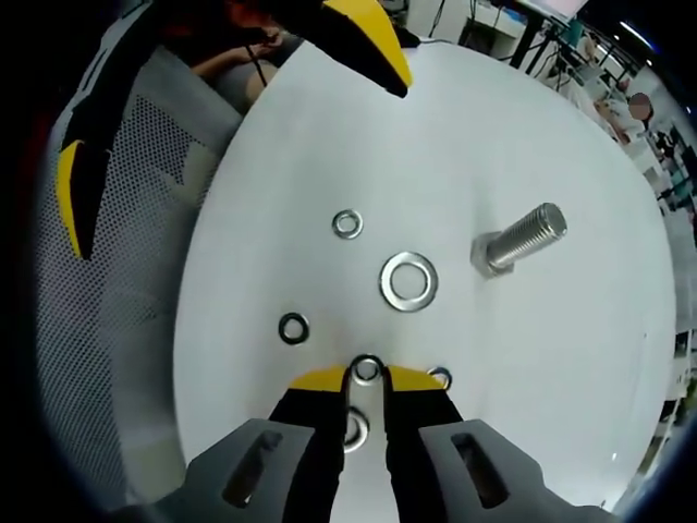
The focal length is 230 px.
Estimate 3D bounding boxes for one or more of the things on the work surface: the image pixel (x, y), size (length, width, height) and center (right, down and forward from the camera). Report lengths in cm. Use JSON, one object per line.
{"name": "silver metal bolt", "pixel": [493, 254], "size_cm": [2.5, 2.4, 6.7], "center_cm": [9.0, -0.9, 10.5]}

